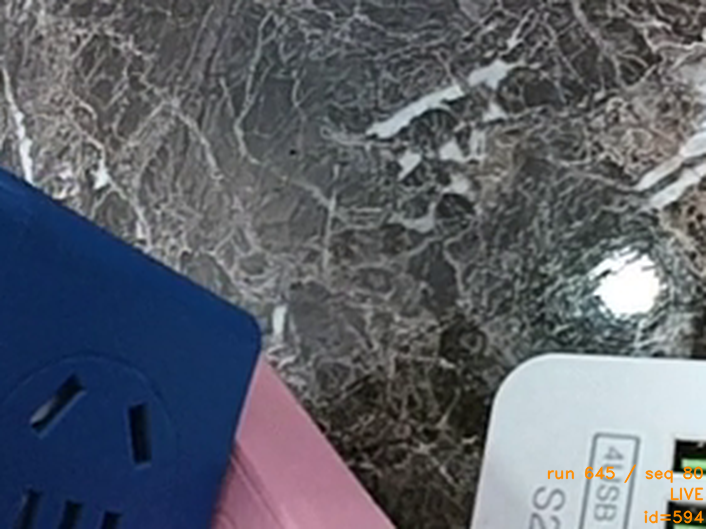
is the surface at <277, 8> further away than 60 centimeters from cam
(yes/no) no
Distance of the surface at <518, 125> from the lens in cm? about 19.1 centimeters
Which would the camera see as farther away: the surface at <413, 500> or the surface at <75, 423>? the surface at <413, 500>
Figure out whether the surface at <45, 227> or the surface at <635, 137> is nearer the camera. the surface at <45, 227>
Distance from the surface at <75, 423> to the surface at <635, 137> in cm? about 13.0 centimeters
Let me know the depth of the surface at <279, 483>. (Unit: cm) about 11.8 centimeters
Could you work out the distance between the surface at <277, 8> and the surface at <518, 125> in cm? about 9.8 centimeters
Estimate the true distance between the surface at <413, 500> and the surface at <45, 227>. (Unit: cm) about 10.1 centimeters
